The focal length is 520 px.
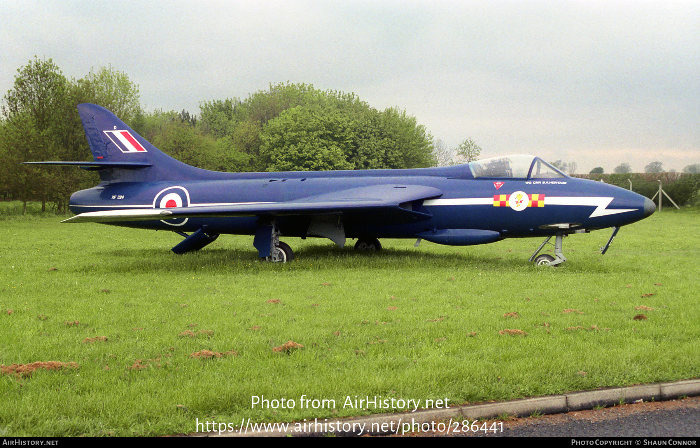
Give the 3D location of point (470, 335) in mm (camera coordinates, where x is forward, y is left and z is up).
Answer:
(5949, -1372, -1272)

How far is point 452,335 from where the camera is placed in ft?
19.4

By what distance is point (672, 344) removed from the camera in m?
5.57

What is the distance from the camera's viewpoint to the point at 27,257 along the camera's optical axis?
45.4ft

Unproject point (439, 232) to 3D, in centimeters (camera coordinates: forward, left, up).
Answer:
(1303, -223, -20)

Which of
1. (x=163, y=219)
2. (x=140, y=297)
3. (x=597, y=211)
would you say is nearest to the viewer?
(x=140, y=297)

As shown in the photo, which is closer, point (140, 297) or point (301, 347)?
point (301, 347)

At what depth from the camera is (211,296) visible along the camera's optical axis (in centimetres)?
845

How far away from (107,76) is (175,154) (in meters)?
18.9

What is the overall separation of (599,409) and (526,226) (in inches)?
339

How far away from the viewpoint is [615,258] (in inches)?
547

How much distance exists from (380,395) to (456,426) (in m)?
0.65

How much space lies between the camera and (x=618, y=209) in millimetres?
11789

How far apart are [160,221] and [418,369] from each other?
1171cm

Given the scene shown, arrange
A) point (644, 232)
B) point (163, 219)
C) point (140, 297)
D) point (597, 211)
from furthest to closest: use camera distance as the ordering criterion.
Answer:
point (644, 232) > point (163, 219) > point (597, 211) > point (140, 297)

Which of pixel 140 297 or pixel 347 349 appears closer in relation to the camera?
pixel 347 349

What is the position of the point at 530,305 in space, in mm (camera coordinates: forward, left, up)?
(7578, -2614, -1182)

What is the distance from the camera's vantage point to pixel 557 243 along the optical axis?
12.3m

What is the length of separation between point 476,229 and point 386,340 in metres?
7.62

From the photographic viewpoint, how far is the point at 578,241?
66.2 ft

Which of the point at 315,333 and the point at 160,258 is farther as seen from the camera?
the point at 160,258

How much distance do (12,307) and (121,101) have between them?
53016 millimetres

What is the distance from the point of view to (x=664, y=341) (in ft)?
18.6
